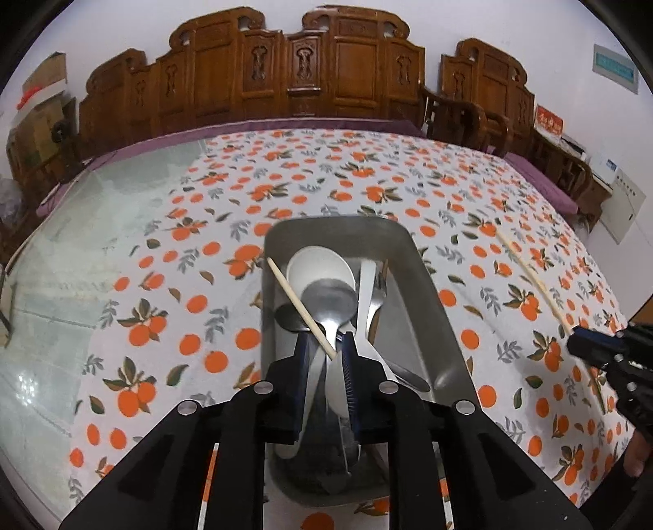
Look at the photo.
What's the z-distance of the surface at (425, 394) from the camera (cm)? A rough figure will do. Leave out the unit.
17

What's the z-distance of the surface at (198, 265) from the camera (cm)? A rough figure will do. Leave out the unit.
24

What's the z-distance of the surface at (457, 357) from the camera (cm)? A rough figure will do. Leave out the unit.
14

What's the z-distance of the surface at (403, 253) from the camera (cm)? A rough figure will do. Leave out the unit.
22

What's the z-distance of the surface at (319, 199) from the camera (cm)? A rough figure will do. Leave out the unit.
33

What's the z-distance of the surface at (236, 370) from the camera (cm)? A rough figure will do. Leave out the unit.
18

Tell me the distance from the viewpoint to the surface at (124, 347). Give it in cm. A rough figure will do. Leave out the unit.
17

